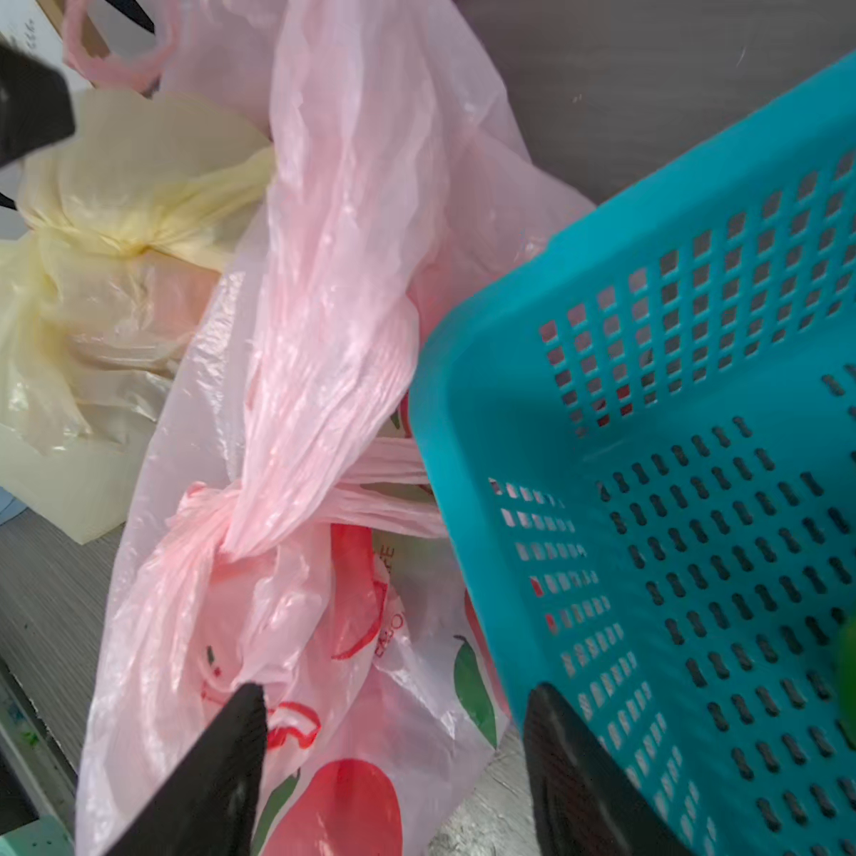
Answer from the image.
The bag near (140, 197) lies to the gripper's left.
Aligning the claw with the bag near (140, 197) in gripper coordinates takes 14.0 cm to the left and 7.8 cm up.
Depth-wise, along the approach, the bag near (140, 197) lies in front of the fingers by 20.3 cm.
